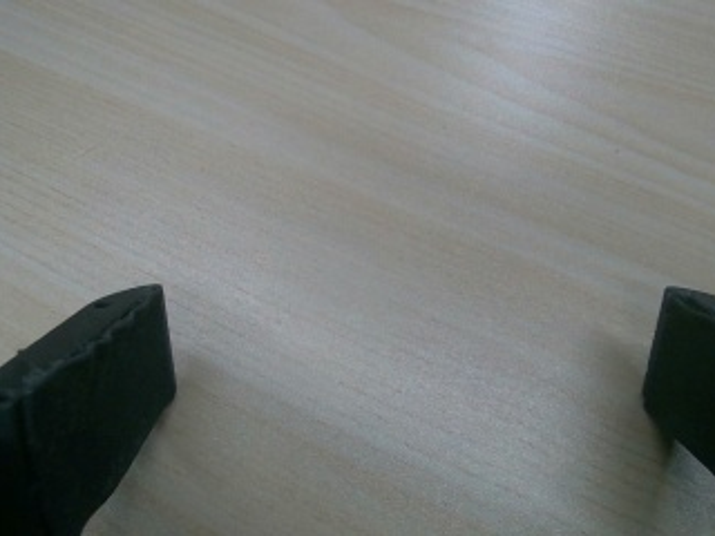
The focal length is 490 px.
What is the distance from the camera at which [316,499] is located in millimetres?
88

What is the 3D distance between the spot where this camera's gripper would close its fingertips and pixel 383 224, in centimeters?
1.7

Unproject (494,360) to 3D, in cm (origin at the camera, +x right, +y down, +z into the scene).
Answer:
(2.8, 1.9, 10.0)

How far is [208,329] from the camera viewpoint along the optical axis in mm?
103

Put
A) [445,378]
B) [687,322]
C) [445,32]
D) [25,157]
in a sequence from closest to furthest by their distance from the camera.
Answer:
[687,322], [445,378], [25,157], [445,32]

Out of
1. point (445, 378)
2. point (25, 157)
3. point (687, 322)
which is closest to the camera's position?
point (687, 322)

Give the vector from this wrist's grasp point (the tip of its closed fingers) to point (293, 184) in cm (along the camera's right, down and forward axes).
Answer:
(-2.5, -2.7, 0.7)

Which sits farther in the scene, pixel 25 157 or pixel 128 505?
pixel 25 157

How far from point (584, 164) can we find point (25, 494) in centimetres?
12.8

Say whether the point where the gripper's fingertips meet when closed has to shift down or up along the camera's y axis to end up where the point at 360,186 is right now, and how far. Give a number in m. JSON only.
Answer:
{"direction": "up", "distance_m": 0.026}

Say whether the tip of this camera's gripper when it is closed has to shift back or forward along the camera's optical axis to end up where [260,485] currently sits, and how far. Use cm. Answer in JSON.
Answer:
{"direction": "back", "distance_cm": 2.3}

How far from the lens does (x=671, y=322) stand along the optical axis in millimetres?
77

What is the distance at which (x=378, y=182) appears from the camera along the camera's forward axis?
12.0 centimetres

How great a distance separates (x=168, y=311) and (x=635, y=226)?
0.357 ft

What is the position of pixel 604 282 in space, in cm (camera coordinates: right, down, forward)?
(5.5, 0.3, 10.8)

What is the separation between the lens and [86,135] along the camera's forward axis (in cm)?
12.7

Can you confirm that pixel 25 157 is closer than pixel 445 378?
No

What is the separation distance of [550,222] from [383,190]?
0.041m

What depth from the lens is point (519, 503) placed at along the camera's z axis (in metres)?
0.088

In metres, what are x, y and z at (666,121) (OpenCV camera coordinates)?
(0.083, -0.039, 0.129)

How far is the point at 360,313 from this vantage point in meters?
0.104

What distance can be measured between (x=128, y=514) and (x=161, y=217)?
0.063 metres

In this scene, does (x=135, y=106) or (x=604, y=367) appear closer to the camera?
(x=604, y=367)

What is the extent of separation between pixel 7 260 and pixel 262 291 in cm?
5.9

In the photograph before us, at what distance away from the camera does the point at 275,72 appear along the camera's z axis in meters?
0.137

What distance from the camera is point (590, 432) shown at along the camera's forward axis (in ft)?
0.307

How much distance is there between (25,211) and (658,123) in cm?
16.2
